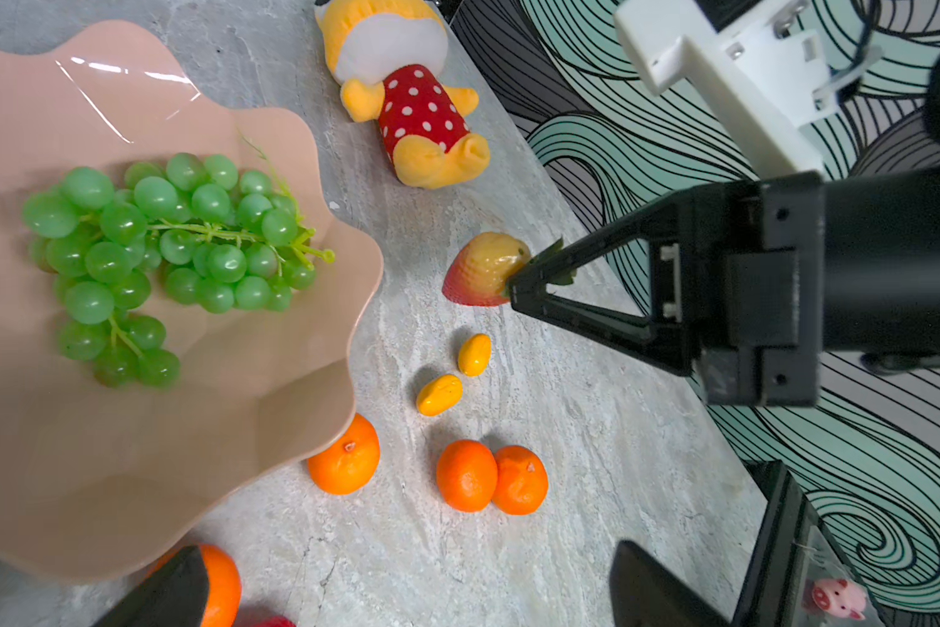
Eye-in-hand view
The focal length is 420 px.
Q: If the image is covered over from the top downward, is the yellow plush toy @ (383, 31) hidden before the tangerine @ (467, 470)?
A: yes
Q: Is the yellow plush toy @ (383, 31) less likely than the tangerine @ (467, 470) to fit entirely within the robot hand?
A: yes
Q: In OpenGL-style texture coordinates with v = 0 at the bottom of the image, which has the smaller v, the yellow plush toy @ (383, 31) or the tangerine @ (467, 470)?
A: the tangerine
